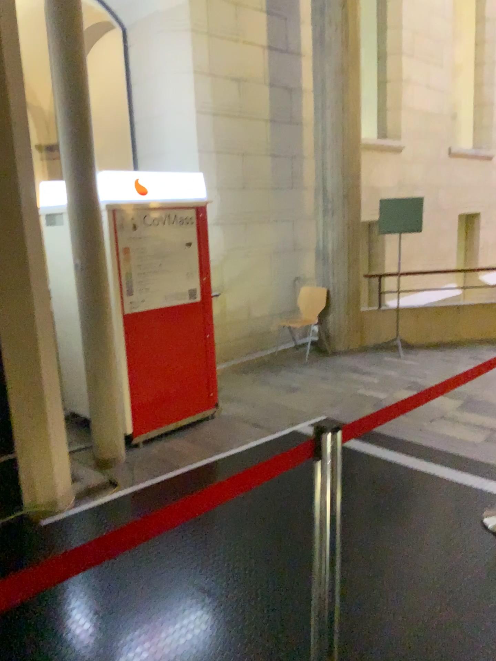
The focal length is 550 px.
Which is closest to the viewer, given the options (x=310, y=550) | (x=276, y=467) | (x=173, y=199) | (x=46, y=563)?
(x=46, y=563)

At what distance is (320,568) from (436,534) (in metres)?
1.69

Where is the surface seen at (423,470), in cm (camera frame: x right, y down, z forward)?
(116, 96, 361)

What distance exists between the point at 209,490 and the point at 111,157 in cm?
376

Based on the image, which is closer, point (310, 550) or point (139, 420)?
point (310, 550)

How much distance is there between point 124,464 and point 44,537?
4.02 ft

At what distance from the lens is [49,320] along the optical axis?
305 cm

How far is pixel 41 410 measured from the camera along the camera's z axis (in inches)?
121

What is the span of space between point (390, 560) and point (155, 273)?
2.59 metres

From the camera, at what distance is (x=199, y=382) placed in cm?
462

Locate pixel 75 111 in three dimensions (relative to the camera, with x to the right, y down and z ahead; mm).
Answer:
(-1084, -1338, 3469)

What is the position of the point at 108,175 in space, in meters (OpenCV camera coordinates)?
(-0.98, -1.05, 3.90)

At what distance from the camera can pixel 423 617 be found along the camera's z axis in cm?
215

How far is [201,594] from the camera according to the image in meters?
2.30

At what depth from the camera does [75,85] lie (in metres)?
3.43

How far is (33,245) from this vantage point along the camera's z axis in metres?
2.93

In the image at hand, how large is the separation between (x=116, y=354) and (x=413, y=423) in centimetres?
247

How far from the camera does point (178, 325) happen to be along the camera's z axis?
14.5 feet

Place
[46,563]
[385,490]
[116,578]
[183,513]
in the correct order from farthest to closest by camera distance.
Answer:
[385,490]
[116,578]
[183,513]
[46,563]

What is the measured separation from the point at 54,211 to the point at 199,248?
1.26 m

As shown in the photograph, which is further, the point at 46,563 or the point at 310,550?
the point at 310,550

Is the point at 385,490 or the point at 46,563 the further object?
the point at 385,490

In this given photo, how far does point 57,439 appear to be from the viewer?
10.3 ft
